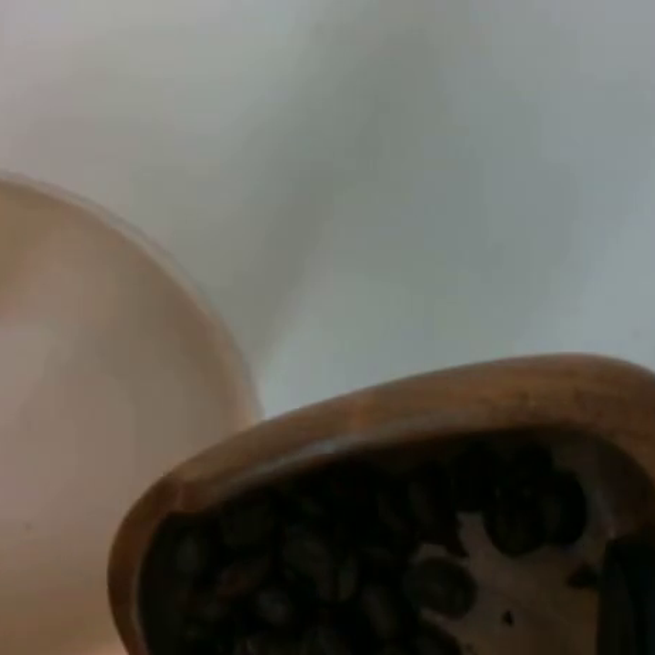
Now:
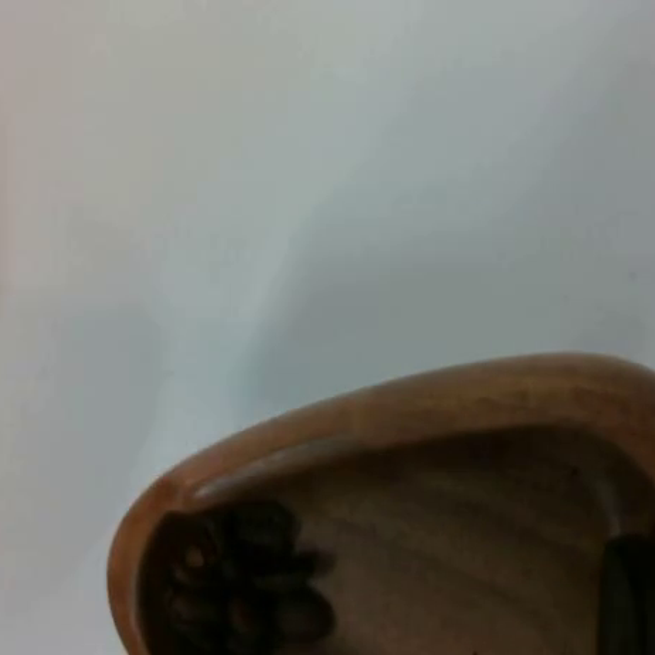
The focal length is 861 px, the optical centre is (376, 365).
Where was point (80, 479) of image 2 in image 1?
[309, 399]
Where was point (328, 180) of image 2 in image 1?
[502, 229]
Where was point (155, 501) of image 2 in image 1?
moved
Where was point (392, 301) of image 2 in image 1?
[531, 315]
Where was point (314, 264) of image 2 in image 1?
[485, 282]
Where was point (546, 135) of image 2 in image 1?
[643, 228]
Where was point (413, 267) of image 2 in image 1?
[548, 296]
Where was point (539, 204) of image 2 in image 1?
[631, 271]
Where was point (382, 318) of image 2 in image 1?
[523, 325]
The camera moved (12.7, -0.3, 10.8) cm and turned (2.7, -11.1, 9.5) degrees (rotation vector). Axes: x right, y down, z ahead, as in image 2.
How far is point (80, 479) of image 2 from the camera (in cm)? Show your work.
In image 1: (309, 399)
Lens distortion: small
With the camera's turn undone = (309, 399) rotated by (-2.7, 11.1, -9.5) degrees = (486, 437)
Disparity in x = 486 − 80 = 406 px
Pixels from centre = 486 − 376 = 110 px
Depth = (focal length × move right − pixels from centre × move ahead) ÷ disparity = (861 × 12.7 − 110 × 10.8) ÷ 406 = (10934.7 − 1188) ÷ 406 = 9746.7 ÷ 406 = 24.0 cm
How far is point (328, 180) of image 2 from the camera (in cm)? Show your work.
In image 1: (502, 229)
Lens distortion: small
With the camera's turn undone = (502, 229) rotated by (-2.7, 11.1, -9.5) degrees = (655, 231)
Disparity in x = 655 − 328 = 327 px
Pixels from centre = 655 − 376 = 279 px
Depth = (focal length × move right − pixels from centre × move ahead) ÷ disparity = (861 × 12.7 − 279 × 10.8) ÷ 327 = (10934.7 − 3013.2) ÷ 327 = 7921.5 ÷ 327 = 24.2 cm
